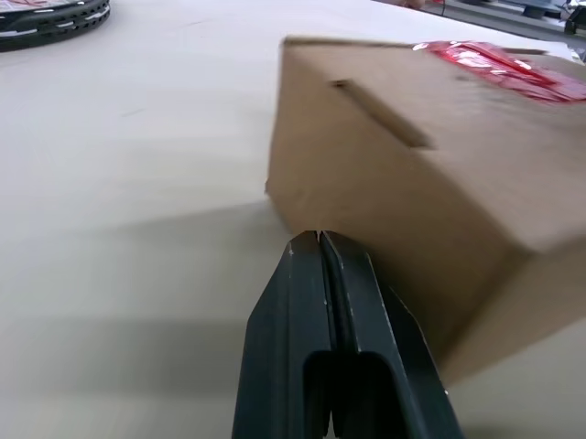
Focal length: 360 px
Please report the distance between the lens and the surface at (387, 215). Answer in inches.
The depth is 3.0 inches.
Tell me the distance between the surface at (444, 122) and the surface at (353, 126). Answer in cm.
Straight line: 2.1 centimeters.
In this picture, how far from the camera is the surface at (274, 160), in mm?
123 millimeters or so.
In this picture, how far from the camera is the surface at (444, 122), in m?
Somewhere near 0.082 meters.
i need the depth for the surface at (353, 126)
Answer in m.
Its depth is about 0.082 meters.
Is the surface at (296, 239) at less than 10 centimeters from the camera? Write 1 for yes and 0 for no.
1
